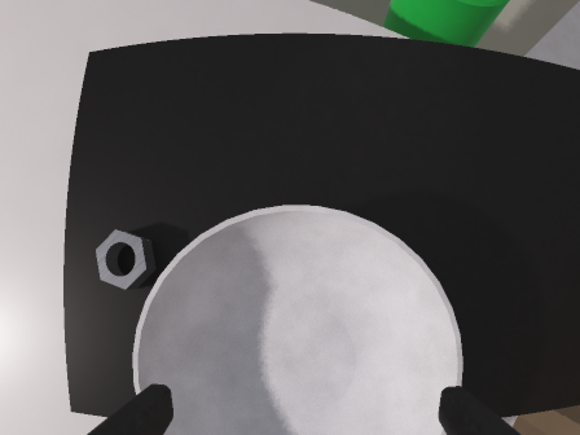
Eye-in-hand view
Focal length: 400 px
Which horizontal and vertical shift centers the end effector on the nut located at (111, 259)? Answer in a sentence. Answer: The alignment correction needed for the nut located at (111, 259) in the gripper's own frame is 4.8 inches to the left and 1.1 inches up.
In the approach direction, what's the distance between the fingertips and the nut located at (111, 259)? Answer in a sentence. Answer: The axial distance from the jaws to the nut located at (111, 259) is 4.8 inches.
Operator check: the surface at (478, 389) left or right of TCP? Answer in a sentence. Answer: To grasp the surface at (478, 389), the jaws have to slide right.
How far away does the bowl located at (299, 363) sit from the point where this was shot? Use a full sentence. Answer: The distance between the camera and the bowl located at (299, 363) comes out to 9.3 inches.
If the end effector travels 10 inches straight along where it's pointed, does it stop short of the surface at (478, 389)? Answer: Nope.
